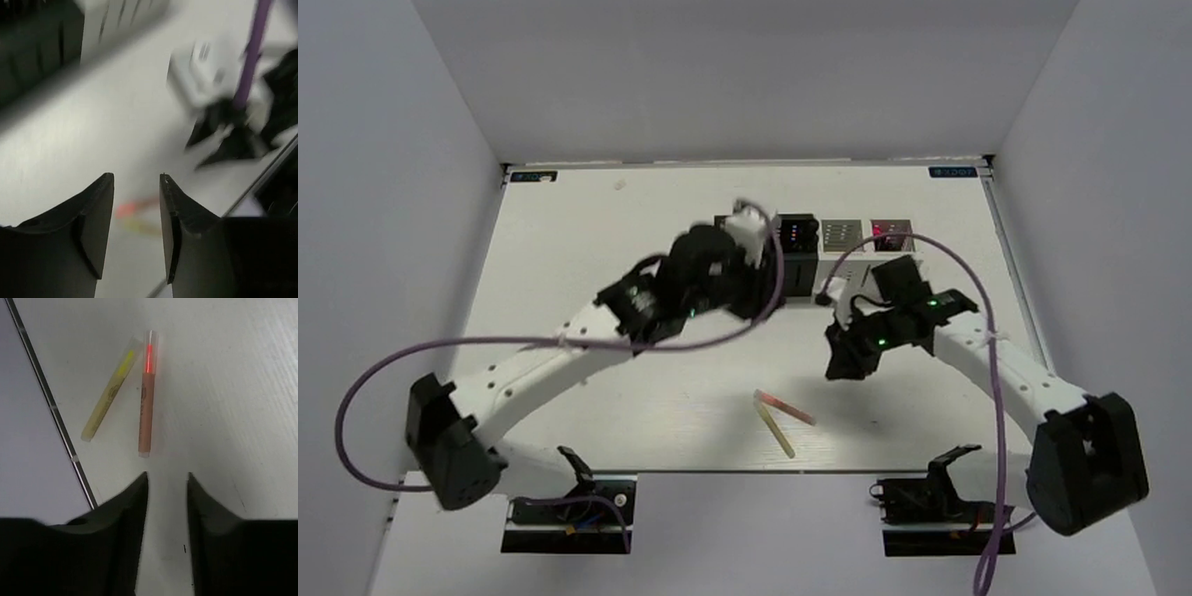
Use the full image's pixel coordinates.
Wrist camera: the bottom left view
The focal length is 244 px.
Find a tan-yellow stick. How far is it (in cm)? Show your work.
Location: (108, 402)
Edges: (83, 440), (138, 341)
Size in pixels = √((138 − 83)² + (440 − 341)²) = 113 px
True size ≈ 11.9 cm
Distance from the camera = focal length × true size / size in pixels = 244 × 11.9 / 113 = 25.7 cm
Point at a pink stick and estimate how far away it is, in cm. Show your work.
Location: (145, 400)
Edges: (143, 456), (152, 331)
Size in pixels = √((152 − 143)² + (456 − 331)²) = 125 px
True size ≈ 12.1 cm
Distance from the camera = focal length × true size / size in pixels = 244 × 12.1 / 125 = 23.6 cm
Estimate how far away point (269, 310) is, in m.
0.20
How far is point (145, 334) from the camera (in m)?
0.23
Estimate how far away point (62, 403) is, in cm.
27.2
